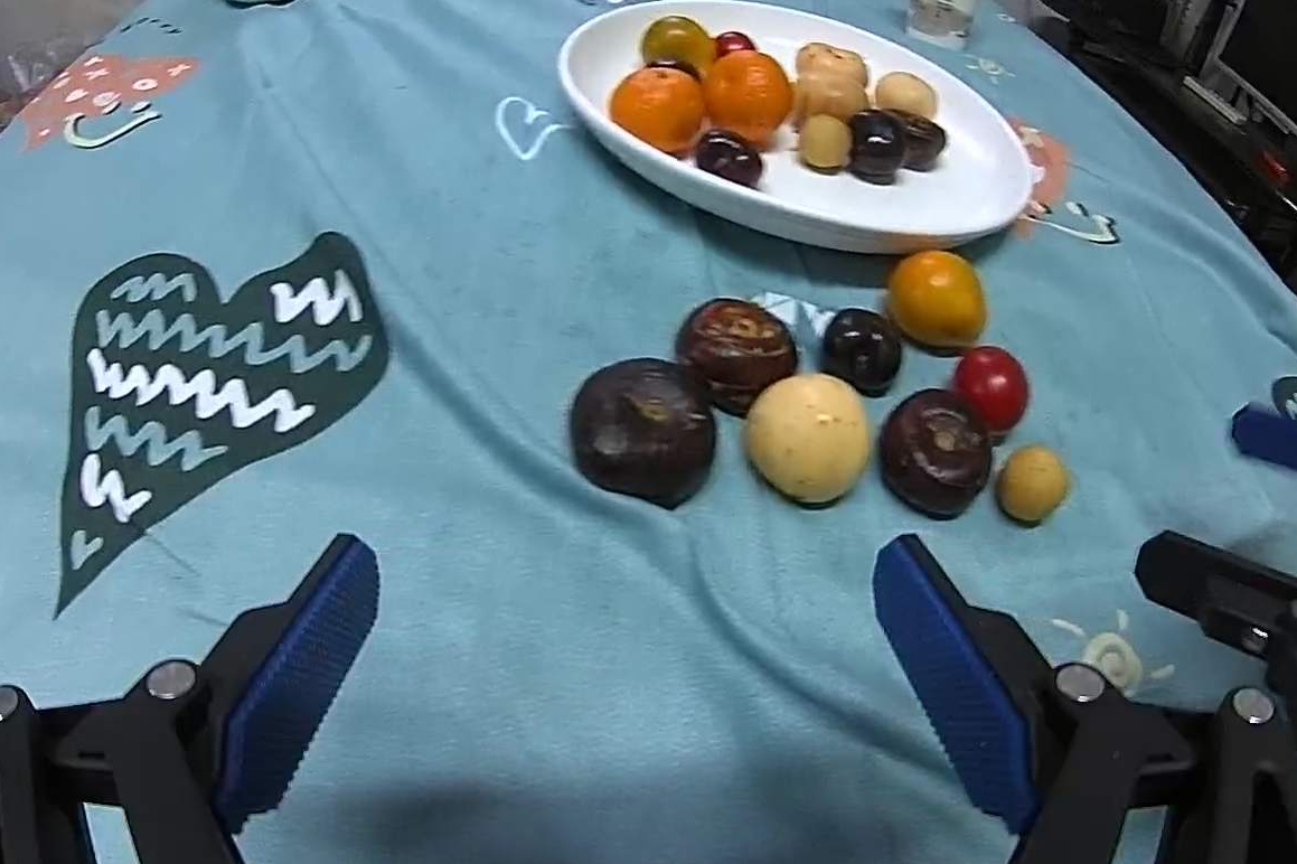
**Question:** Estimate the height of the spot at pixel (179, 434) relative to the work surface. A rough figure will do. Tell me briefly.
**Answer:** It's 0in up.

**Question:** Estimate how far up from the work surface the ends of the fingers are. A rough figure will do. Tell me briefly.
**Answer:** The drop is 2in.

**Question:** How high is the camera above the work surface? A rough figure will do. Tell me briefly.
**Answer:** It's 7in up.

